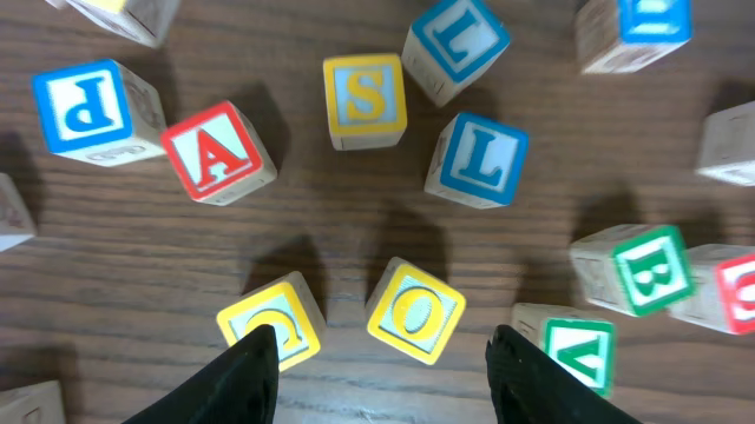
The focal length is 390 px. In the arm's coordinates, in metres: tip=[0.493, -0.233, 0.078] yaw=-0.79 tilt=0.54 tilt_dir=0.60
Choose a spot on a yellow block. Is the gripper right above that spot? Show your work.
Yellow block: pixel (415, 305)
Spot straight below the gripper: (361, 304)
Gap right in the picture: about 0.019 m
Gap up in the picture: about 0.002 m
Picture right, in the arm's axes = (cos(yaw), sin(yaw)) = (cos(-0.79), sin(-0.79)) = (0.704, -0.710)
Picture up, in the arm's axes = (-sin(yaw), cos(yaw)) = (0.710, 0.704)
Move = gap right * picture right + gap up * picture up = 0.019 * (0.704, -0.710) + 0.002 * (0.710, 0.704) = (0.015, -0.012) m
Target = tip + move = (0.493, -0.233) + (0.015, -0.012) = (0.508, -0.245) m
Distance to move = sqrt(0.015^2 + (-0.012)^2) = 0.019 m
Lined up (within 0.02 m)? 0.019 < 0.02, so yes
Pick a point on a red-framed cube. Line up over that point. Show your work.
Red-framed cube: pixel (224, 166)
Spot straight below the gripper: (361, 304)
Gap right in the picture: about -0.052 m
Gap up in the picture: about 0.053 m
Picture right, in the arm's axes = (cos(yaw), sin(yaw)) = (cos(-0.79), sin(-0.79)) = (0.704, -0.710)
Picture up, in the arm's axes = (-sin(yaw), cos(yaw)) = (0.710, 0.704)
Move = gap right * picture right + gap up * picture up = -0.052 * (0.704, -0.710) + 0.053 * (0.710, 0.704) = (0.001, 0.074) m
Target = tip + move = (0.493, -0.233) + (0.001, 0.074) = (0.494, -0.159) m
Distance to move = sqrt(0.001^2 + 0.074^2) = 0.074 m
Lined up before the move (within 0.02 m)? 0.074 >= 0.02, so no
